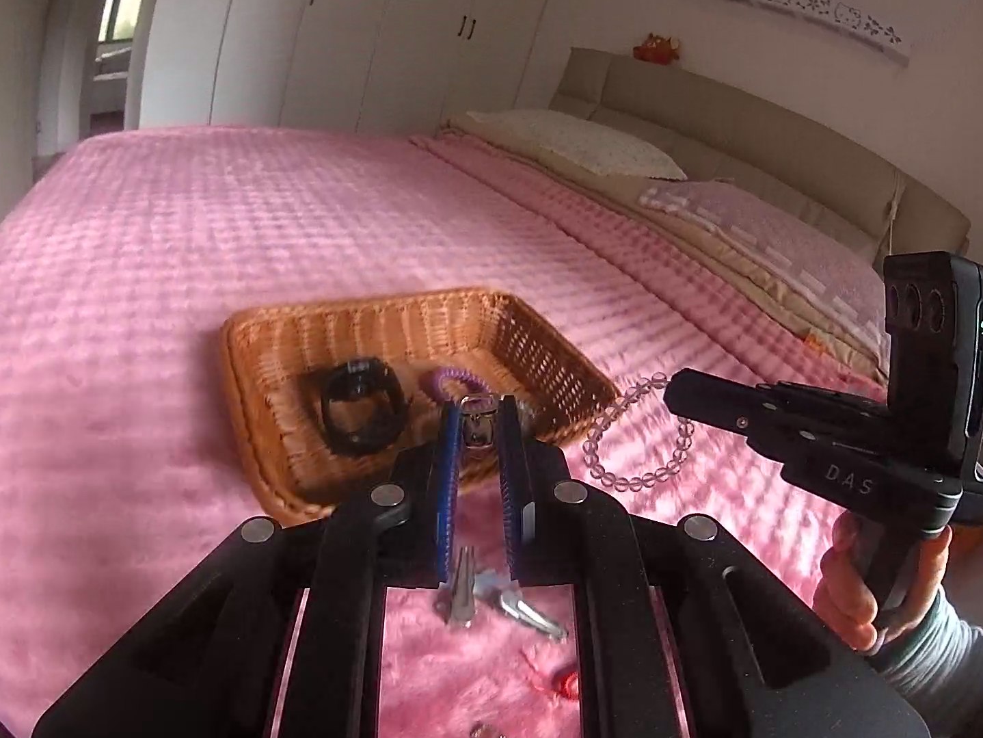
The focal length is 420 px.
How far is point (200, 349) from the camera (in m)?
0.310
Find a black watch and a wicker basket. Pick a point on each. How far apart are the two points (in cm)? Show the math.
Black watch: pixel (365, 376), depth ≈ 29.3 cm
Wicker basket: pixel (277, 351), depth ≈ 30.9 cm
Offset across the image ≈ 8.1 cm
Depth offset = 30.9 − 29.3 = 1.6 cm
Total distance = √(offset across the image² + depth offset²) = √(8.1² + 1.6²) = 8.3 cm
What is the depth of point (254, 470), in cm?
18.5
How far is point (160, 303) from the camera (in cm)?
33.4
